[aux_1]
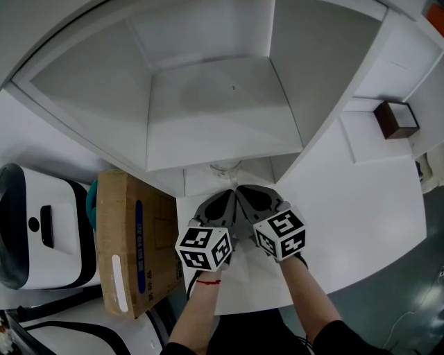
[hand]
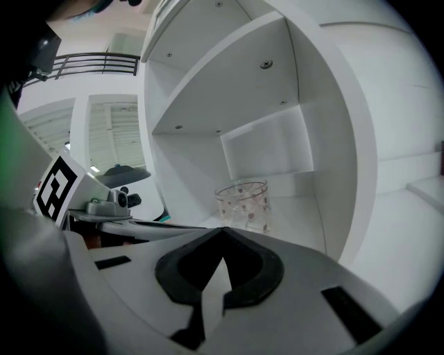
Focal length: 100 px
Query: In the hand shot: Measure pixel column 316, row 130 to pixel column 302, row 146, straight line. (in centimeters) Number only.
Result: 13.8
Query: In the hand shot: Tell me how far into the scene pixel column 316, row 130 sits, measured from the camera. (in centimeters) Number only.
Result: 11.4
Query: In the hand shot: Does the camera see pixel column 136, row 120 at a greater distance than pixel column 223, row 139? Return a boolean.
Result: true
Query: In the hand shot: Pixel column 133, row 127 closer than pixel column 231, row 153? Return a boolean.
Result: false
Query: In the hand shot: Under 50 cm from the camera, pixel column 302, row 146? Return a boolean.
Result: true
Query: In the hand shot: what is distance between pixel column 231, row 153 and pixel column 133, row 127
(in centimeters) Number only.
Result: 332.4
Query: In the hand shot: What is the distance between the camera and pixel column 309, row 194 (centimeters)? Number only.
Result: 22.4
